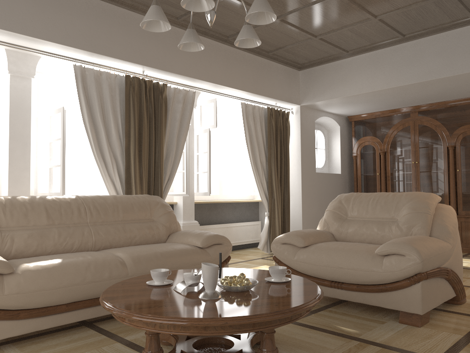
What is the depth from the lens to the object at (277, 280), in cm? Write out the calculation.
Edges: (264, 279), (291, 279)
Physical span parallel to the image plane ≈ 15.0 cm
Span in pixels = 291 − 264 = 27 px
Focal length ≈ 410 px
Depth = focal length × physical span / span in pixels = 410 × 15.0 / 27 = 227.8 cm
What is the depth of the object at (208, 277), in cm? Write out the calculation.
Edges: (210, 263), (210, 299)
Physical span parallel to the image plane ≈ 18.0 cm
Span in pixels = 299 − 263 = 36 px
Depth = focal length × physical span / span in pixels = 410 × 18.0 / 36 = 205.0 cm
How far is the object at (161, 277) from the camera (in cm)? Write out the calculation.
Edges: (150, 272), (170, 272)
Physical span parallel to the image plane ≈ 11.5 cm
Span in pixels = 170 − 150 = 20 px
Depth = focal length × physical span / span in pixels = 410 × 11.5 / 20 = 235.8 cm
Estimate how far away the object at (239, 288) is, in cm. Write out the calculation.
Edges: (217, 285), (258, 282)
Physical span parallel to the image plane ≈ 21.1 cm
Span in pixels = √((258 − 217)² + (285 − 282)²) = 41 px
Depth = focal length × physical span / span in pixels = 410 × 21.1 / 41 = 211.0 cm
